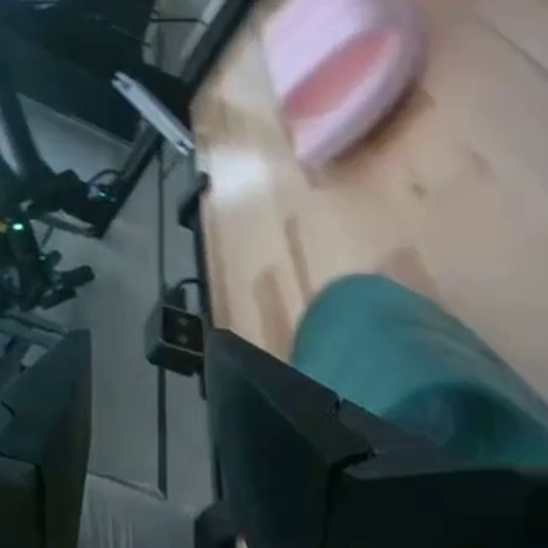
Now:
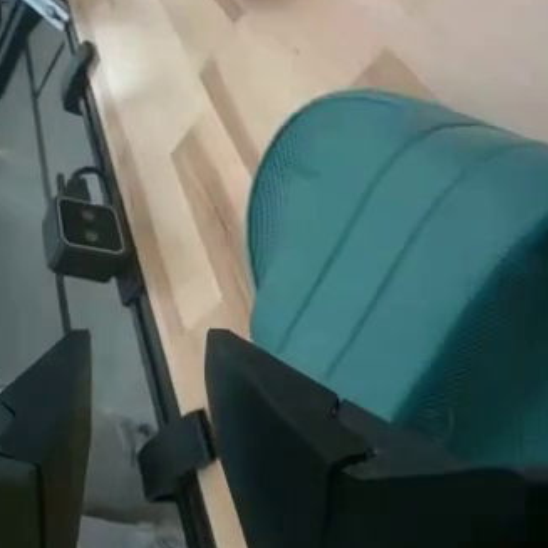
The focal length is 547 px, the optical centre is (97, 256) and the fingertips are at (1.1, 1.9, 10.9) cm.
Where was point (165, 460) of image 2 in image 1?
[210, 526]
